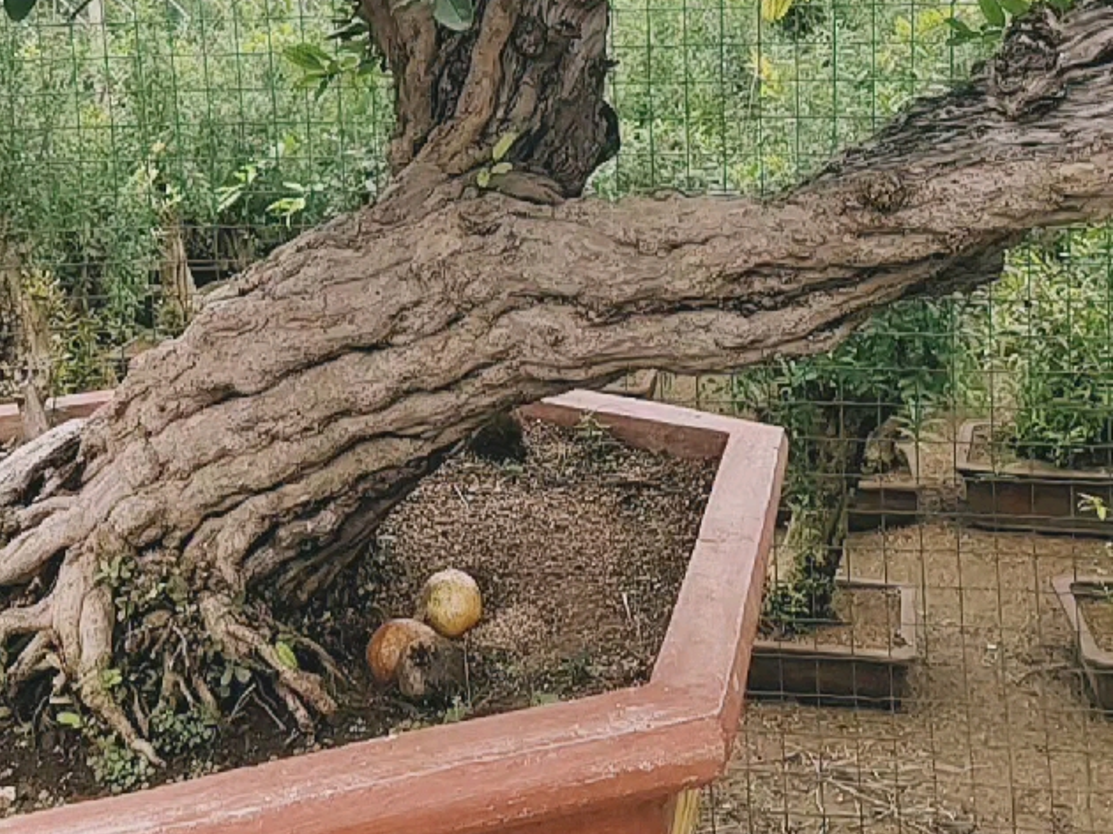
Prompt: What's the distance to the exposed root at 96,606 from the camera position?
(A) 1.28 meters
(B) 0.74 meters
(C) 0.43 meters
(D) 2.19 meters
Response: D

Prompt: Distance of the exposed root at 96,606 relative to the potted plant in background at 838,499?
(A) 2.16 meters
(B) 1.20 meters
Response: A

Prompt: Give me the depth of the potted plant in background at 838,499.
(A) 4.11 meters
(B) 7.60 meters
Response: A

